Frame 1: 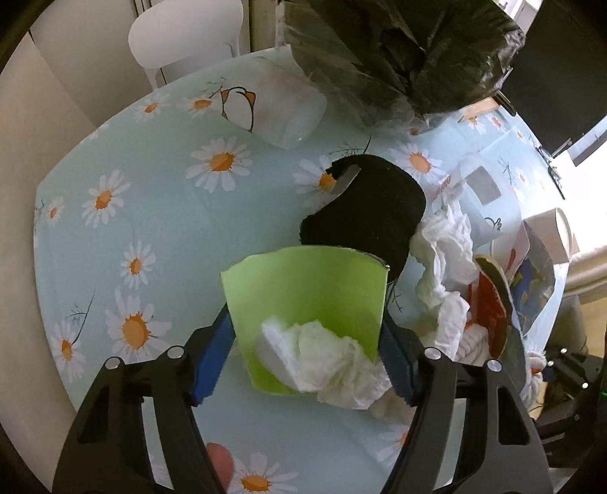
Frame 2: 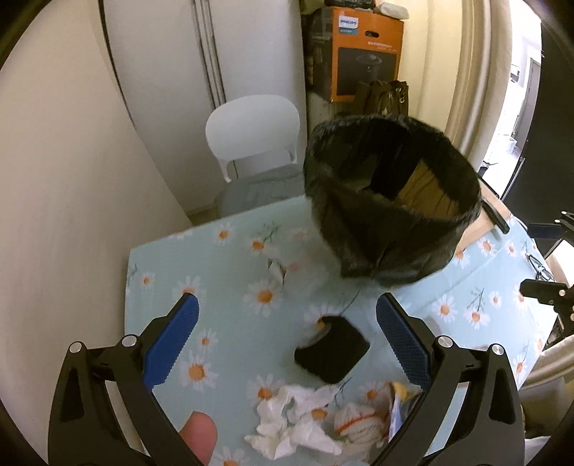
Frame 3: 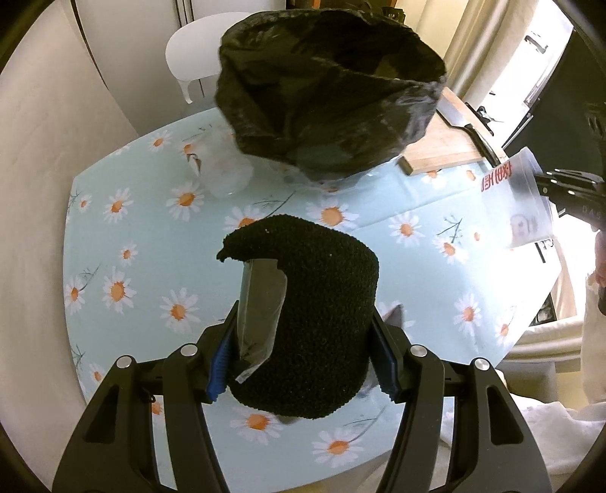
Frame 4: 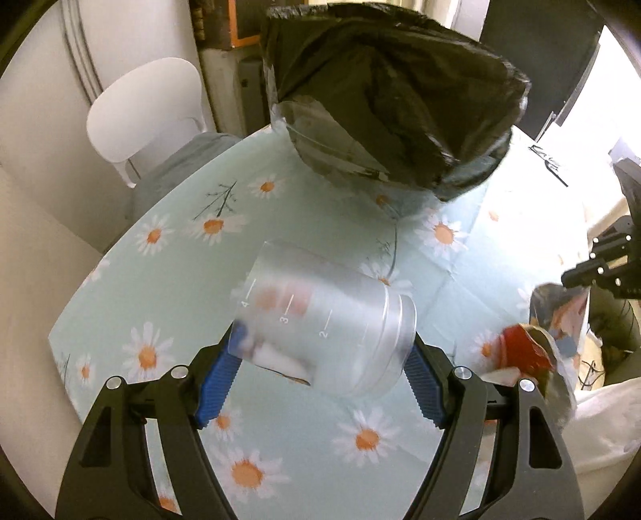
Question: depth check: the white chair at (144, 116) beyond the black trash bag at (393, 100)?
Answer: yes

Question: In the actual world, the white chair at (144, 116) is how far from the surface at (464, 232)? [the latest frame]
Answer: around 88.2 cm

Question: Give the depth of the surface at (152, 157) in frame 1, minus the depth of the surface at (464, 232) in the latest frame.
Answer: -6.8 cm

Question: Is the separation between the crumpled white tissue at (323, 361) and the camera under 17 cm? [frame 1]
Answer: yes

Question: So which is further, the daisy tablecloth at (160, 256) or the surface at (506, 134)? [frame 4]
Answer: the daisy tablecloth at (160, 256)

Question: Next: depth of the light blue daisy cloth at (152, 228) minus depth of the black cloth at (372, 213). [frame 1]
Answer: around 3.6 cm

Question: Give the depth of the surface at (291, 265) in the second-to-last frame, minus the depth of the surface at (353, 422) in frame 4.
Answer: -7.9 cm

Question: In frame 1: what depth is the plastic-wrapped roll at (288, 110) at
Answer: around 15.7 cm

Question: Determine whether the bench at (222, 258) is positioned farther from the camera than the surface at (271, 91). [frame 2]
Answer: no

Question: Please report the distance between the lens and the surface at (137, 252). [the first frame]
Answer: around 15.7 cm

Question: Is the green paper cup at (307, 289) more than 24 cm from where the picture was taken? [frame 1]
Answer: no

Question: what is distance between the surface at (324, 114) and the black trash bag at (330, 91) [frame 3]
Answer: around 2.1 cm

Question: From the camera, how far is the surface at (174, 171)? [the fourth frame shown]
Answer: around 65.9 cm

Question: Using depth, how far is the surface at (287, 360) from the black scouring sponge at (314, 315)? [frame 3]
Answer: around 2.0 cm

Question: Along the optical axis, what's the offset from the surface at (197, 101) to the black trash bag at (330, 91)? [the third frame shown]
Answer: around -61.7 cm

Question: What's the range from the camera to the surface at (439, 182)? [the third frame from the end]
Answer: around 29.9 cm

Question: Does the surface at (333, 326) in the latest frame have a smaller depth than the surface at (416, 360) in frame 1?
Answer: no

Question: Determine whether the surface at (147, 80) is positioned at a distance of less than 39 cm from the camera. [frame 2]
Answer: no

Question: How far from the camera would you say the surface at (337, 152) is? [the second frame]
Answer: around 34.1 cm

